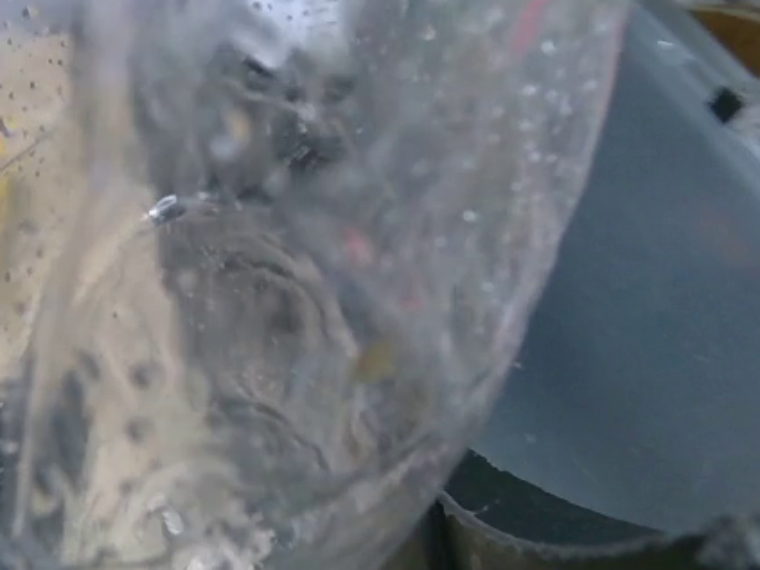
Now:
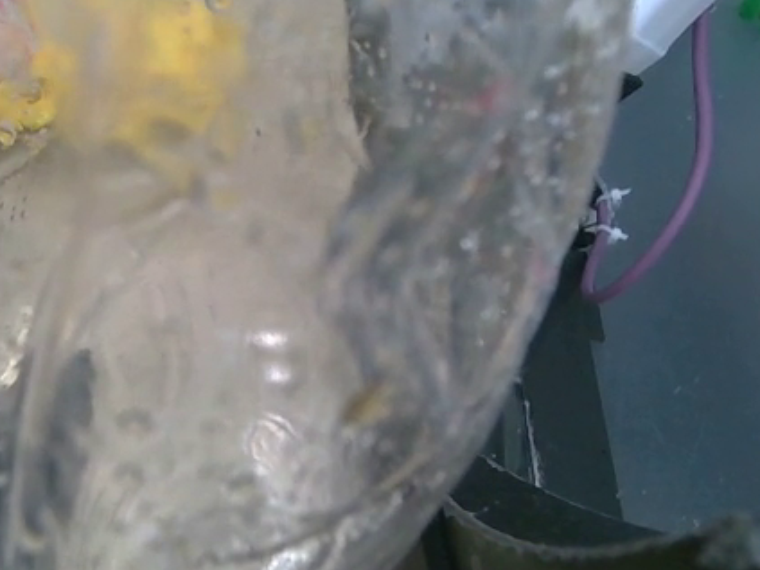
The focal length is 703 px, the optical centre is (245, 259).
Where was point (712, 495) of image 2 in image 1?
[537, 407]
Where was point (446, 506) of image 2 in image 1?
on the gripper
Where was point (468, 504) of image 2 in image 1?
on the gripper
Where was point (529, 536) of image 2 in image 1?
on the gripper
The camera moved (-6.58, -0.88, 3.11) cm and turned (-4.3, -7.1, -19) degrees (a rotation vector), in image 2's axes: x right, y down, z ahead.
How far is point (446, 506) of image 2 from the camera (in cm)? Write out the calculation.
Same point in image 1: it moves with the camera, so can't triangulate
Depth ≈ 7.7 cm
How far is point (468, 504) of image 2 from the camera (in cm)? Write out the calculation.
Same point in image 1: it moves with the camera, so can't triangulate
Depth ≈ 7.6 cm
